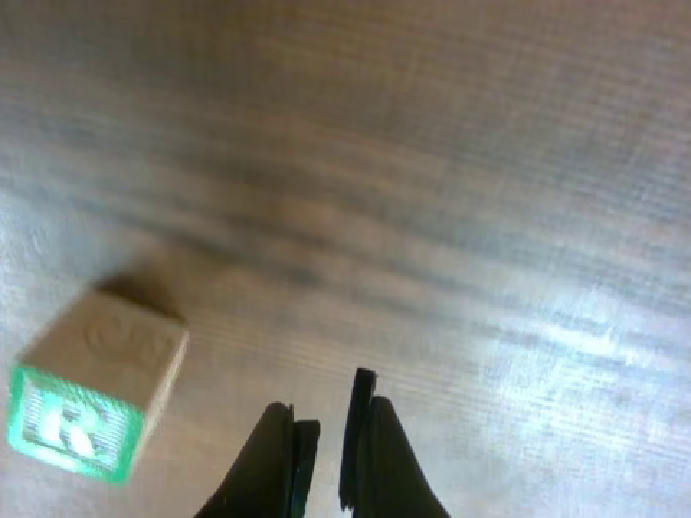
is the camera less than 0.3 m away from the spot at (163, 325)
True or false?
true
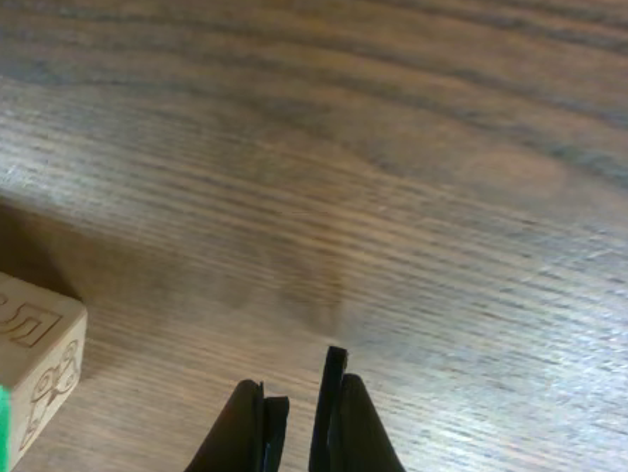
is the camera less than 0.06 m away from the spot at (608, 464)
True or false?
false
